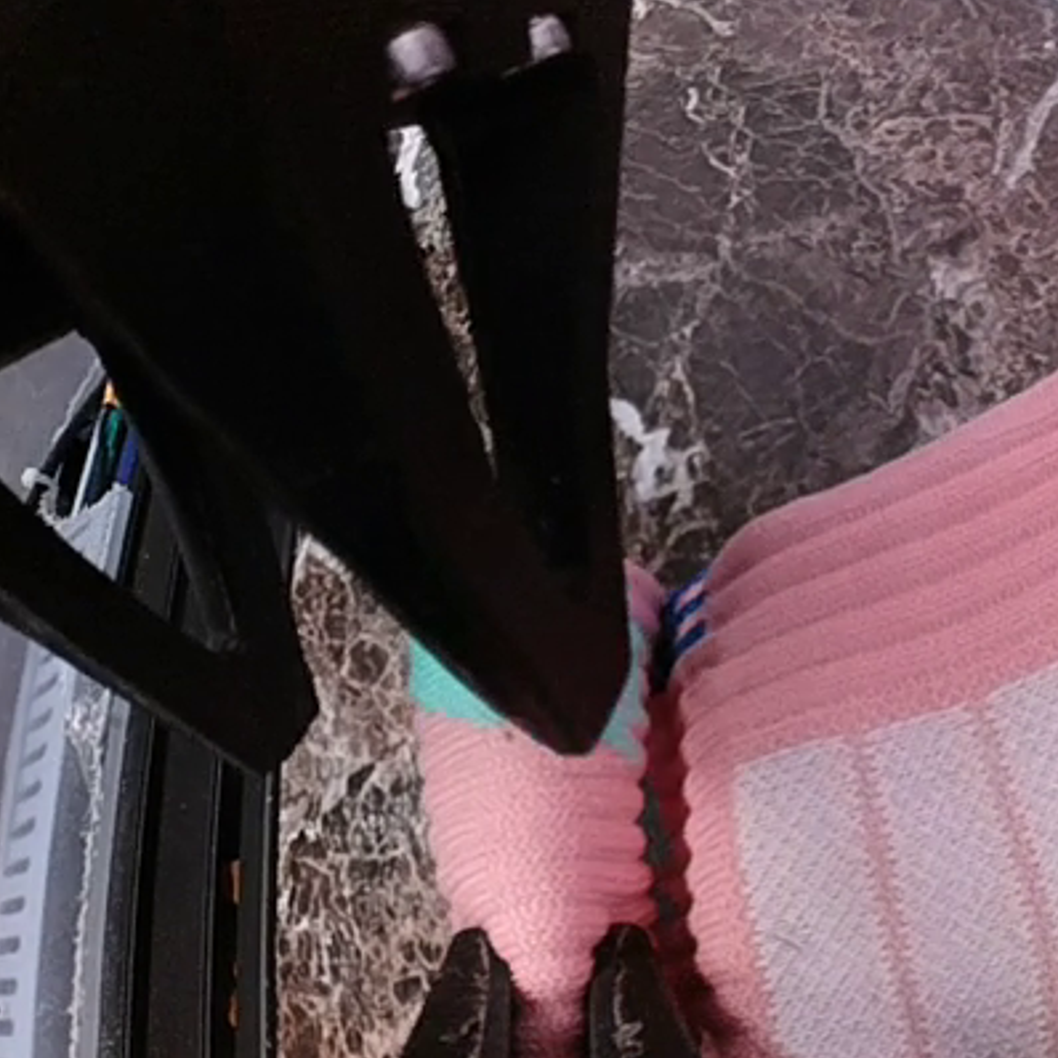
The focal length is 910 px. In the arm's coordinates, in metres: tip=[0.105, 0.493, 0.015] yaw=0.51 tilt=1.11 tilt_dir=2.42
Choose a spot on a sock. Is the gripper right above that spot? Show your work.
Sock: pixel (535, 836)
Going straight down, the gripper lands at: (613, 972)
Gap right in the image ≈ 0.006 m (as if seen from straight overhead; perspective puts the point's pixel left of the landing spot)
Gap up in the image ≈ 0.014 m
Image right, in the arm's axes = (cos(yaw), sin(yaw)) = (cos(0.51), sin(0.51)) = (0.873, 0.488)
Image up, in the arm's axes = (-sin(yaw), cos(yaw)) = (-0.488, 0.873)
Move = gap right * image right + gap up * image up = 0.006 * (0.873, 0.488) + 0.014 * (-0.488, 0.873) = (-0.002, 0.015) m
Target = tip + move = (0.105, 0.493) + (-0.002, 0.015) = (0.103, 0.508) m
Distance to move = sqrt((-0.002)^2 + 0.015^2) = 0.015 m
Lined up (within 0.02 m)? 0.015 < 0.02, so yes
